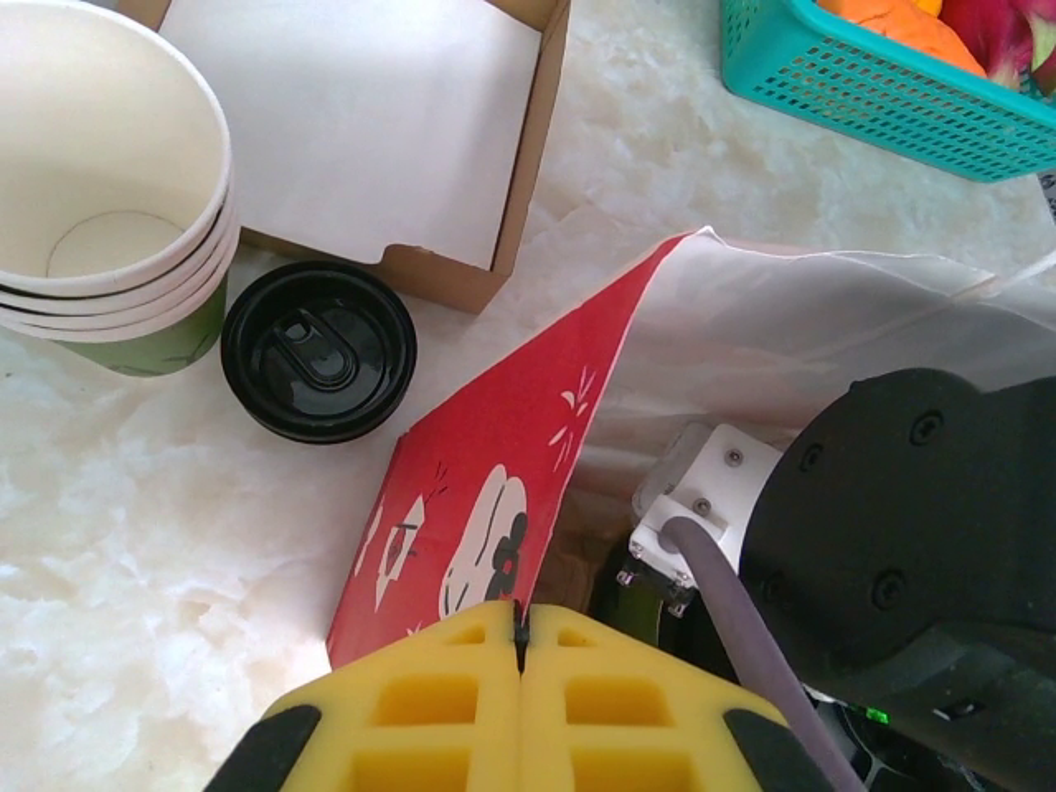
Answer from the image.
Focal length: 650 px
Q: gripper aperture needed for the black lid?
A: About 89 millimetres.
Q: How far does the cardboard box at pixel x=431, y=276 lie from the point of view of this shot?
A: Roughly 333 millimetres from the viewpoint.
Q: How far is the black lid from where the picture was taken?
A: I'd estimate 323 millimetres.
